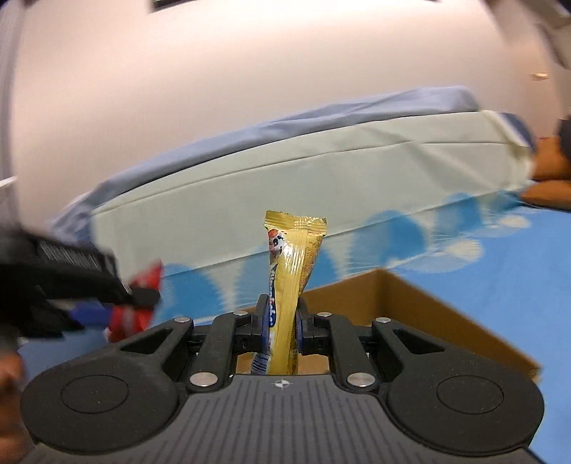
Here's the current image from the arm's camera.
1. How far back from the lens is the yellow snack bar at pixel (291, 285)?
12.7 cm.
2. Where in the image do you see a plain wall, and how far from the camera (in centimetres)?
(249, 64), 76.3 cm
3. How far back from the lens is the grey-blue cover at pixel (249, 142)?
69.9 cm.
4. Locate a cardboard box with one point.
(428, 317)
